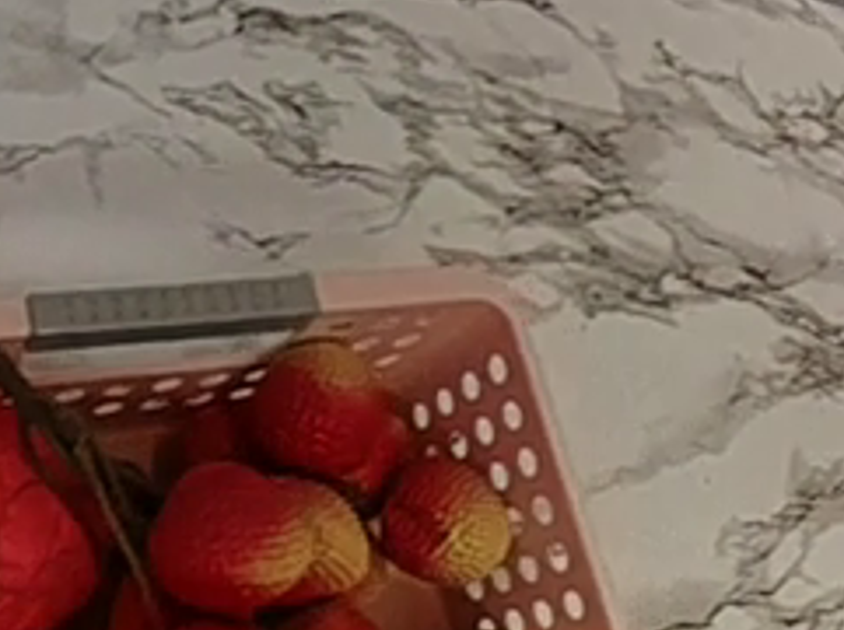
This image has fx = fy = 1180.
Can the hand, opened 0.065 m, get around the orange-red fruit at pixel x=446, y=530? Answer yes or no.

yes

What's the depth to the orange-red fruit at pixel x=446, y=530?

0.327 m

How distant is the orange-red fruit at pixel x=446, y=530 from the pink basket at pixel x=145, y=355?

0.099 m

